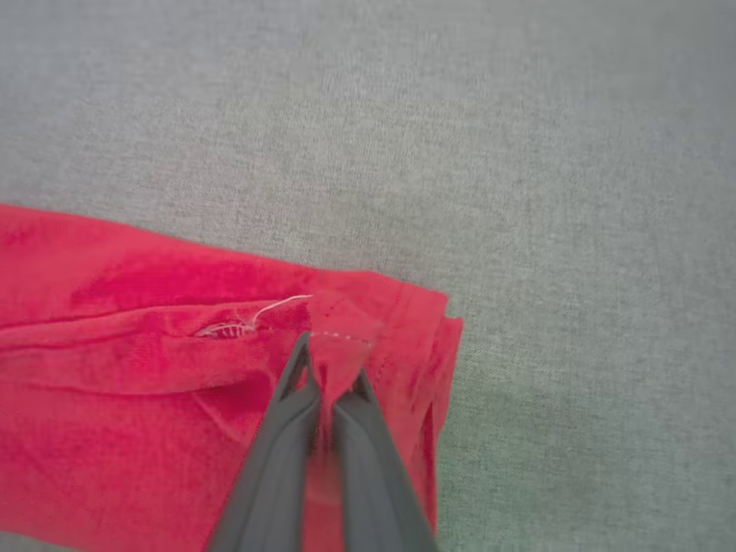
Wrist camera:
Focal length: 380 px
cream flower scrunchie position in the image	not in the image
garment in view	true
